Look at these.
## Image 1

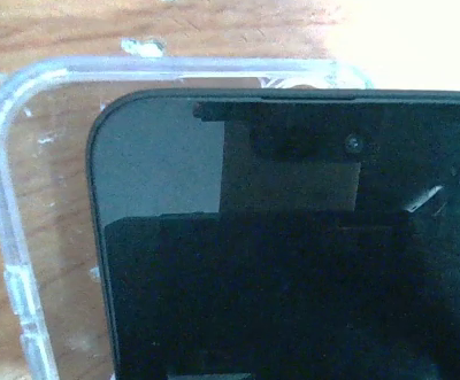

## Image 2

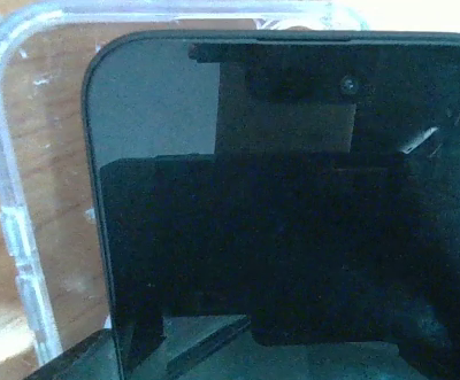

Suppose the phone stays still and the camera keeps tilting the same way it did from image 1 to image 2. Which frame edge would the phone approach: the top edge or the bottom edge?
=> the top edge
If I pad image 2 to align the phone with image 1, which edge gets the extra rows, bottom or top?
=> top
